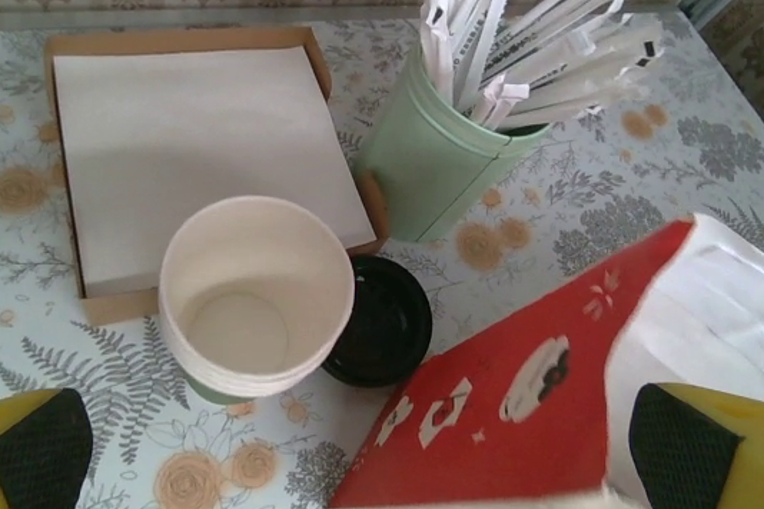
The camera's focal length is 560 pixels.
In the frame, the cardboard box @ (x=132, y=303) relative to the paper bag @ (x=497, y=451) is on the left.
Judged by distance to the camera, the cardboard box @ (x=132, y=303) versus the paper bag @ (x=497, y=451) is farther.
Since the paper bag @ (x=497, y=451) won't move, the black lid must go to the right in the image to meet it.
